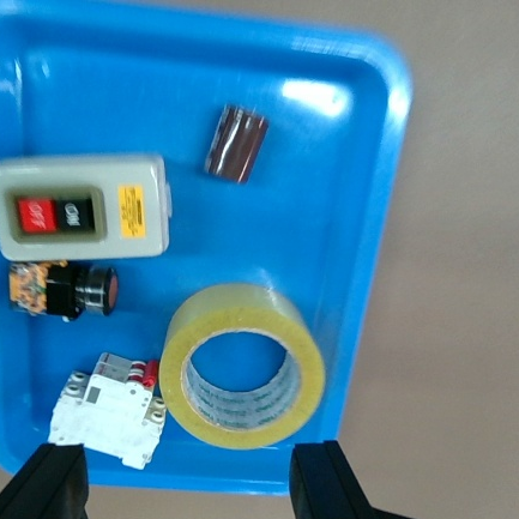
Question: Distance of the tape from the lens? Reply in plain English.
Answer: Seen from the camera, the tape lies at a depth of 360 mm.

Question: Is the width of the breaker above 100 mm? (Y/N)
Answer: N

Question: distance camera the breaker
Reply in plain English.
Answer: The breaker appears at a camera distance of 331 mm.

